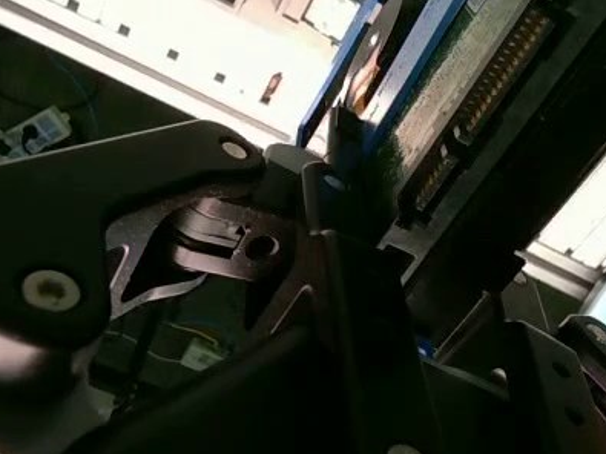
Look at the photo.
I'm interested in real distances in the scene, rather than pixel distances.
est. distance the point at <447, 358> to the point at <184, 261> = 0.054 meters.
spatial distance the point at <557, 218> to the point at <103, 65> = 0.413 meters.
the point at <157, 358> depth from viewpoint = 1.807 meters.
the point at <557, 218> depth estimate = 0.543 meters.
